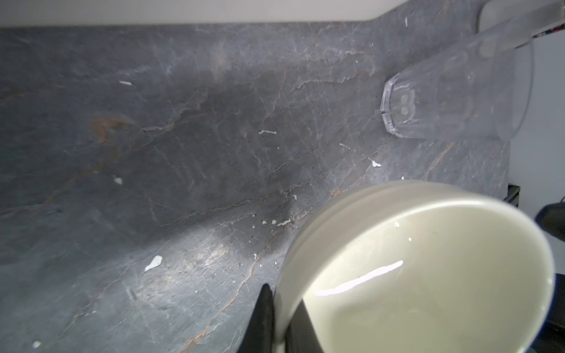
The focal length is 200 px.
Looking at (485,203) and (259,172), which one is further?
(259,172)

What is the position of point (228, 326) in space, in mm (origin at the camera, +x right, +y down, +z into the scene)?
(-43, 112, 161)

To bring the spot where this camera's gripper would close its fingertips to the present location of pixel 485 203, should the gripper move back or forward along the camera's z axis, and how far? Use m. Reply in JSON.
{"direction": "back", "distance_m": 0.031}

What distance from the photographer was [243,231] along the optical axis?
0.516 feet

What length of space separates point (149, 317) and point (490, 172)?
1.839ft

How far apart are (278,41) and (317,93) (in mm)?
50

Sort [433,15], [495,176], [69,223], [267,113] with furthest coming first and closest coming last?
[495,176]
[433,15]
[267,113]
[69,223]

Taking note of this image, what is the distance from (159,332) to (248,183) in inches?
4.52

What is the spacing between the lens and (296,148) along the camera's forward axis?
171 millimetres

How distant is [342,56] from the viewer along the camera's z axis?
0.18m

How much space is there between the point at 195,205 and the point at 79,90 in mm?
85

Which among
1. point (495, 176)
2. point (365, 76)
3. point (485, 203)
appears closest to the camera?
point (485, 203)

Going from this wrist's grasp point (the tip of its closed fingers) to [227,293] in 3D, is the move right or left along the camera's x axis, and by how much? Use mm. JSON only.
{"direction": "left", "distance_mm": 41}

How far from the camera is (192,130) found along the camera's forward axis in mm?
132

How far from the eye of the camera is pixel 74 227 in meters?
0.11

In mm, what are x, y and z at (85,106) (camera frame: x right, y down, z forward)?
(-106, -37, 107)

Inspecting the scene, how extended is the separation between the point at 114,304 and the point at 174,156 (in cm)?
9.4

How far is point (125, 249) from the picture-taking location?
0.403ft

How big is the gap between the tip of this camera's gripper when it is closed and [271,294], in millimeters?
11

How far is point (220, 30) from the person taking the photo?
5.22 inches

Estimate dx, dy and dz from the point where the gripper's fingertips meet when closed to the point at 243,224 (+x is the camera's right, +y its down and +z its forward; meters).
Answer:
(-0.029, -0.018, 0.063)

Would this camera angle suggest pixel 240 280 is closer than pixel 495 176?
Yes

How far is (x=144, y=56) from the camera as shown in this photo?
0.12m

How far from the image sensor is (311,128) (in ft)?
0.58

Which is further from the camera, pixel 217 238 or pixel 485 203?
pixel 217 238

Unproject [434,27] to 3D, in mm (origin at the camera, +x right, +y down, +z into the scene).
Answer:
(190, -177, 244)

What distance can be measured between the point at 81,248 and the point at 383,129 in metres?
0.27
